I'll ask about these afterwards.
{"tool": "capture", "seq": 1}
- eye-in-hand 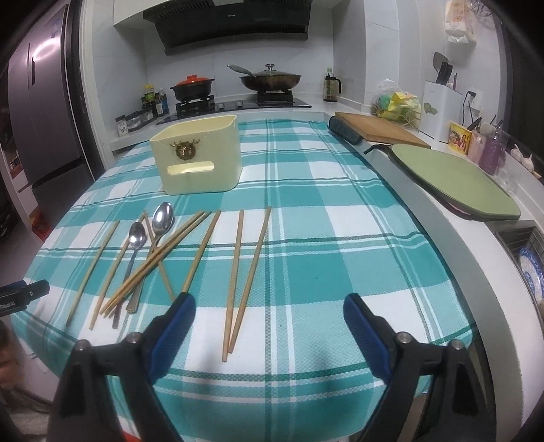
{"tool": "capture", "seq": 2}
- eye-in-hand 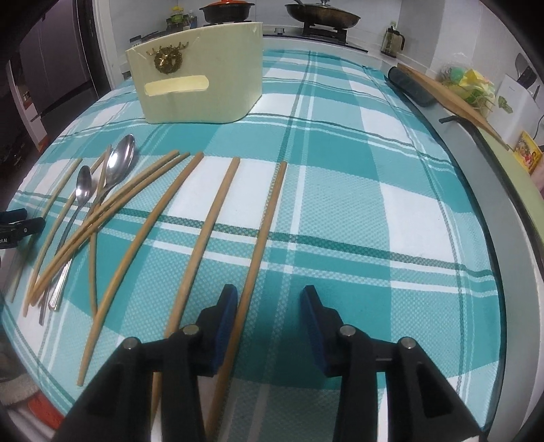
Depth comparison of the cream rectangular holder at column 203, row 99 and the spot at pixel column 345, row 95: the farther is the spot at pixel column 345, row 95.
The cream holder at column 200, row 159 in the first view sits 13 inches from the camera.
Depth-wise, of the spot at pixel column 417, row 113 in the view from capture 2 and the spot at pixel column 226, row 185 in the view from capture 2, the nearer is the spot at pixel column 226, row 185 in the view from capture 2.
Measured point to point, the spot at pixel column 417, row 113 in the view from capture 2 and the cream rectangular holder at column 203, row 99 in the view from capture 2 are 16 inches apart.
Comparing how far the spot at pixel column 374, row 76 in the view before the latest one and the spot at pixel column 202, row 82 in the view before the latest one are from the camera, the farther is the spot at pixel column 202, row 82 in the view before the latest one.
